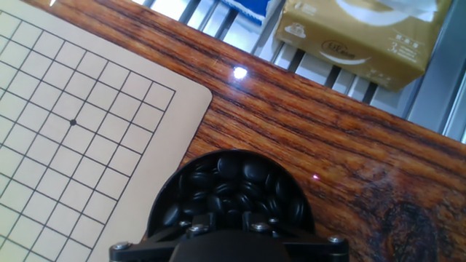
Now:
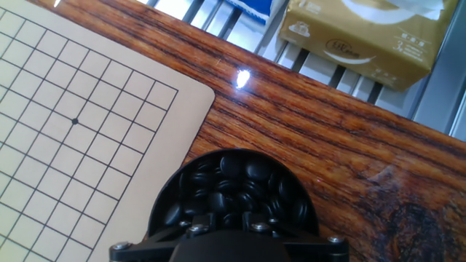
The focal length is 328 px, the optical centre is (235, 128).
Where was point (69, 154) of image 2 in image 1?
[68, 155]
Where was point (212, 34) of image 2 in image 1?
[208, 35]
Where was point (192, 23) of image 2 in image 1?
[189, 24]
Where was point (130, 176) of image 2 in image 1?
[129, 176]
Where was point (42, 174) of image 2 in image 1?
[41, 175]
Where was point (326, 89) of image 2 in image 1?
[322, 90]
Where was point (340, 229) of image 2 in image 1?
[336, 228]
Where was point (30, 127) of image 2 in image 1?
[28, 128]
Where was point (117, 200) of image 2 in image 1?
[116, 200]
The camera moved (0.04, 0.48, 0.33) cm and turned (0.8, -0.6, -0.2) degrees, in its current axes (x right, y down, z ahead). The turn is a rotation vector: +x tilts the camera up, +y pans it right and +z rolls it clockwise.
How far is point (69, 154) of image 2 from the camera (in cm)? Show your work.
In image 1: (68, 155)
Lens distortion: small
With the camera's turn undone = (68, 155) rotated by (-0.8, 0.6, 0.2) degrees = (72, 159)
Parallax in y = 159 - 154 = 5 px, too small to triangulate
Depth by eye ≈ 29.8 cm
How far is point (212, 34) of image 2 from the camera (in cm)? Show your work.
In image 1: (208, 35)
Lens distortion: small
With the camera's turn undone = (208, 35) rotated by (-0.8, 0.6, 0.2) degrees = (212, 40)
Parallax in y = 40 - 34 = 6 px, too small to triangulate
Depth by eye ≈ 32.8 cm
